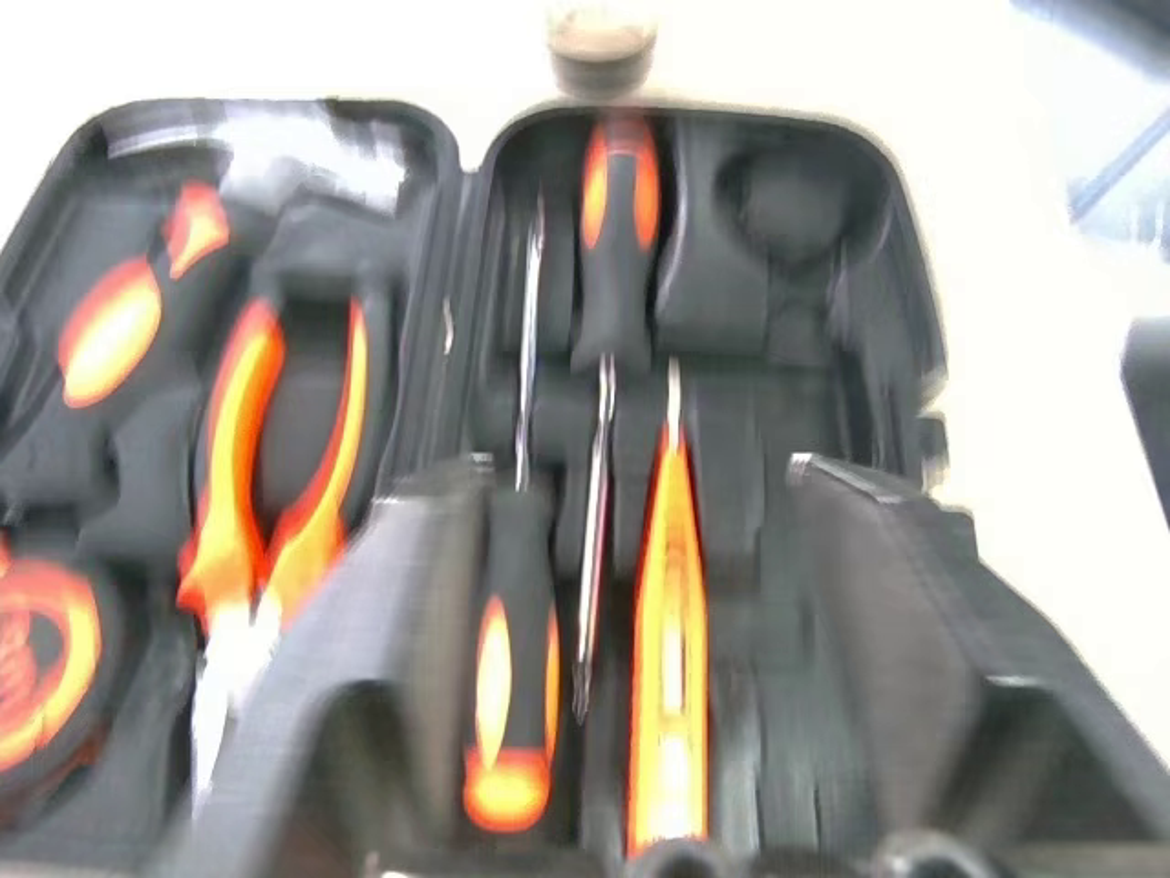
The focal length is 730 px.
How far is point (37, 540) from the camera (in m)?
0.192
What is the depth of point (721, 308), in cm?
21.7
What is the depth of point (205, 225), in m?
0.224
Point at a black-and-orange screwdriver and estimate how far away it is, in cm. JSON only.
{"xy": [618, 187], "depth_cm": 22.6}
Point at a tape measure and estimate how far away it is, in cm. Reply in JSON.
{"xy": [63, 621], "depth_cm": 17.7}
